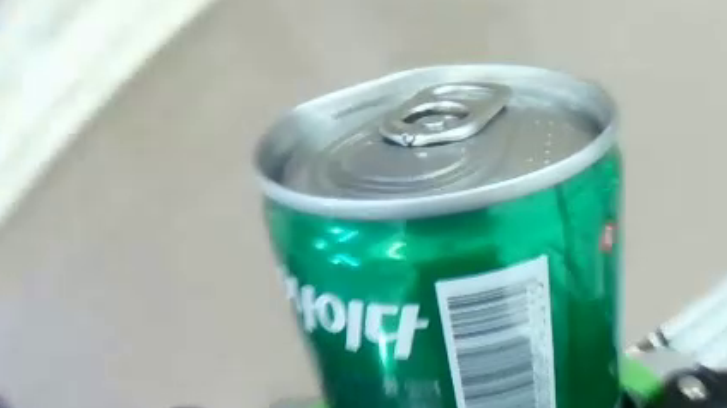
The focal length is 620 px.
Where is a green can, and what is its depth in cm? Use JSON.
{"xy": [451, 333], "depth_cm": 8.8}
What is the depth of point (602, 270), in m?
0.096
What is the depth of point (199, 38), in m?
0.353
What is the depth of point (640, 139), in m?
0.371
